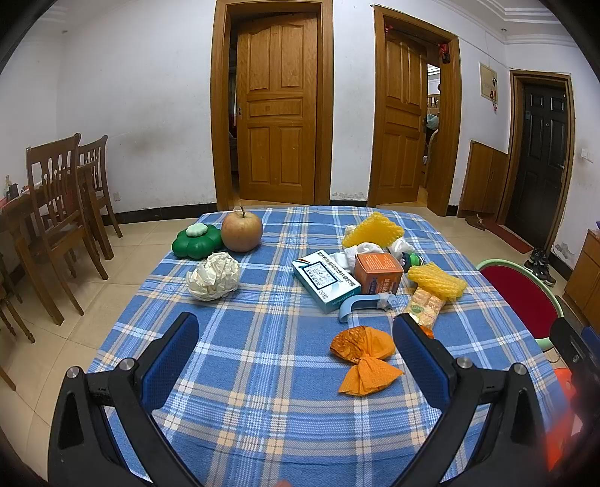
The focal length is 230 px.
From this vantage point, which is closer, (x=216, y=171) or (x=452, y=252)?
(x=452, y=252)

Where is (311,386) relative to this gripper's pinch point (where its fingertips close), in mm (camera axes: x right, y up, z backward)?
(13, -84, -41)

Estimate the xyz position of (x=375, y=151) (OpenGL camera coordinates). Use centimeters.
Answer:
(68.6, 83.6, -180.8)

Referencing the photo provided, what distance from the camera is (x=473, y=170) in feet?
6.072

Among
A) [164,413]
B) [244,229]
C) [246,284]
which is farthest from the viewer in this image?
[244,229]

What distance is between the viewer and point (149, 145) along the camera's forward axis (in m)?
1.585

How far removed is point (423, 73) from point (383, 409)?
2937mm

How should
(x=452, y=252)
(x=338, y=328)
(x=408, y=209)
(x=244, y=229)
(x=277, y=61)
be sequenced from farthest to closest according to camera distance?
(x=408, y=209)
(x=277, y=61)
(x=452, y=252)
(x=244, y=229)
(x=338, y=328)

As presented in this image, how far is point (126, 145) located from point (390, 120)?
2531 millimetres

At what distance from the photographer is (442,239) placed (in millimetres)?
417

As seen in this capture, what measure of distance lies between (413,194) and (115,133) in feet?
10.756

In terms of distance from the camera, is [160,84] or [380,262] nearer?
[380,262]

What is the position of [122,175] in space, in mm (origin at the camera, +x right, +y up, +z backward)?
(-1692, 700, -1678)

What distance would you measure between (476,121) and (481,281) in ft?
8.104

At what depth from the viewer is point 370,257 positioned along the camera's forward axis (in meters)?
0.275

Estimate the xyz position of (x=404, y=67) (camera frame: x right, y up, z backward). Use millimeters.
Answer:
(1102, 1858, -1630)

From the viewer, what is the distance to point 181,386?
0.159m

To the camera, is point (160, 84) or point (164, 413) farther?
point (160, 84)

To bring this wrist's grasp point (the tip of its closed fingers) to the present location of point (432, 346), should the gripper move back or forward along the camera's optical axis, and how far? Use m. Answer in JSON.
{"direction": "back", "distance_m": 0.058}

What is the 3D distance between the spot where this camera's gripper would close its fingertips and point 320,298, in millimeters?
124

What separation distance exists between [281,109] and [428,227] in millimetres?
1881

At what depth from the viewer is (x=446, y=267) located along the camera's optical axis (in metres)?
0.333

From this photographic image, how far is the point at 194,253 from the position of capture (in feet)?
1.111

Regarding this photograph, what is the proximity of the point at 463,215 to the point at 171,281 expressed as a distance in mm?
2818

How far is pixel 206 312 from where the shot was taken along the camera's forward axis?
245 millimetres

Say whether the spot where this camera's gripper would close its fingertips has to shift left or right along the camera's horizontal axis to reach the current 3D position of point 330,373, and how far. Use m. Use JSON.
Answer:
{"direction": "right", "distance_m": 0.030}

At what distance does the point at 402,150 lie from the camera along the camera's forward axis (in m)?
2.118
